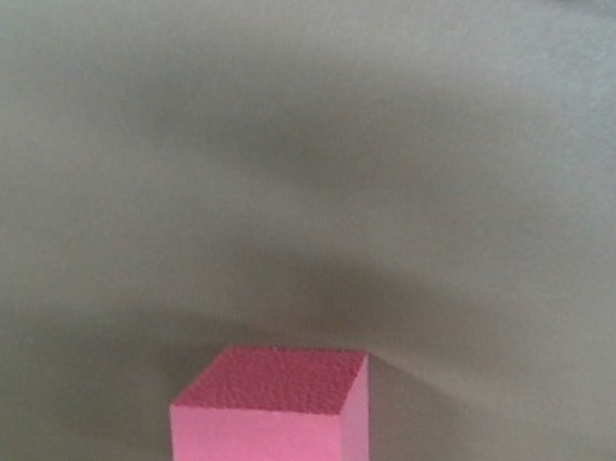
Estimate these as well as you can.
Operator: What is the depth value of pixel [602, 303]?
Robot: 0.26 meters
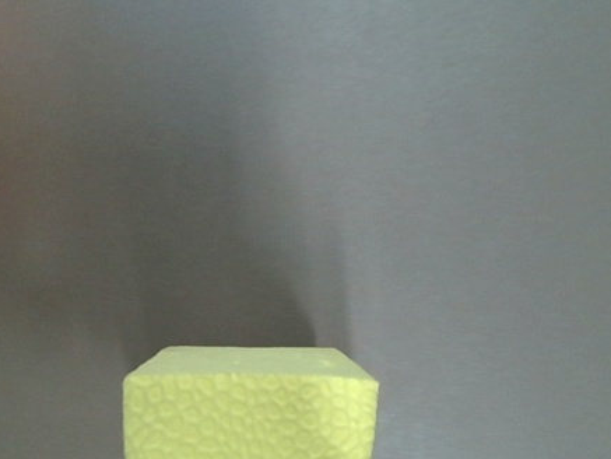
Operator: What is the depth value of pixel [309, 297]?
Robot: 0.21 meters
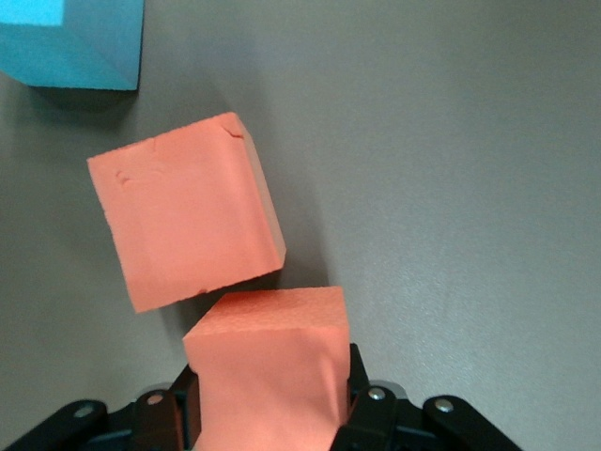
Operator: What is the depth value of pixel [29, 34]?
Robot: 0.14 meters
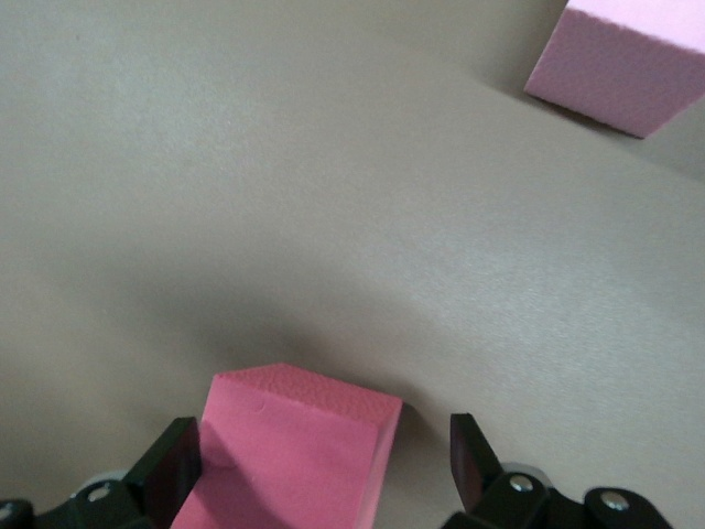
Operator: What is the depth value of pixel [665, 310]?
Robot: 0.18 meters
